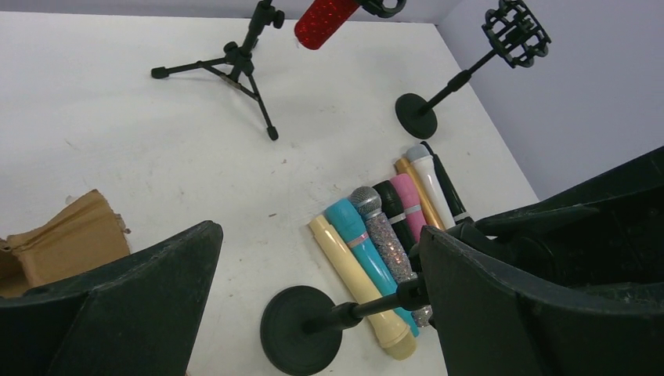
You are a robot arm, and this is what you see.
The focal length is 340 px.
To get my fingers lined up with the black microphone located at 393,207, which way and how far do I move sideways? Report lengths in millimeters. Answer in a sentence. The left-right offset of the black microphone located at 393,207 with respect to the end effector is 107 mm to the right.
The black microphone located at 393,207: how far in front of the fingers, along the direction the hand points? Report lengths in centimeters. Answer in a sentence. Along the gripper's pointing direction, the black microphone located at 393,207 lies ahead of the fingertips by 26 cm.
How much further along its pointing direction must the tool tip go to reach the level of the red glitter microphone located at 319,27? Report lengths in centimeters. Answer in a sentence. Only counting the approach direction, the red glitter microphone located at 319,27 is forward of the fingertip plane by 30 cm.
